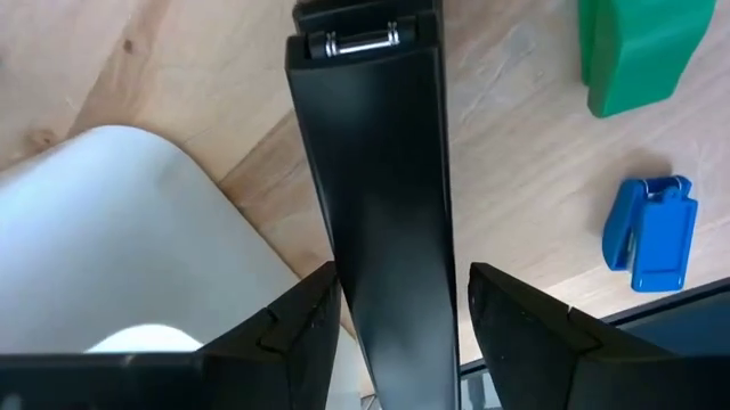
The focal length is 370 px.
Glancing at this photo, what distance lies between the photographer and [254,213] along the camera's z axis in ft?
0.503

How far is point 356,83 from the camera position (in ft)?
0.216

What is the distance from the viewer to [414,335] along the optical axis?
109 mm

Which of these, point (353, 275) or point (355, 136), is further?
point (353, 275)

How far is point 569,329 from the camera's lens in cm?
6.6

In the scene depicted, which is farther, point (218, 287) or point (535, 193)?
point (535, 193)

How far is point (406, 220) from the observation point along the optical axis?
8.5cm

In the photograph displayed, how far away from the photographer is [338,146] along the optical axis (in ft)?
0.242

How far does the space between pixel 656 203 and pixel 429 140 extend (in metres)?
0.098

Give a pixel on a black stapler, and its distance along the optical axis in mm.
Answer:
(374, 205), 82 mm

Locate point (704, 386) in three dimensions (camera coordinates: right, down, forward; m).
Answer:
(0.036, 0.019, 0.039)

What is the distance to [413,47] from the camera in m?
0.063

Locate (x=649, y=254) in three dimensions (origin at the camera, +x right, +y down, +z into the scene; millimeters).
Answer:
(99, 16, 129)

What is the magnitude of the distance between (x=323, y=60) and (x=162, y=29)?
68mm

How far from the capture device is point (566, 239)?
0.151 metres

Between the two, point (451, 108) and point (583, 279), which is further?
point (583, 279)

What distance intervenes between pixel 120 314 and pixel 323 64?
0.067 metres

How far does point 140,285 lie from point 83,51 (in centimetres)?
7.7
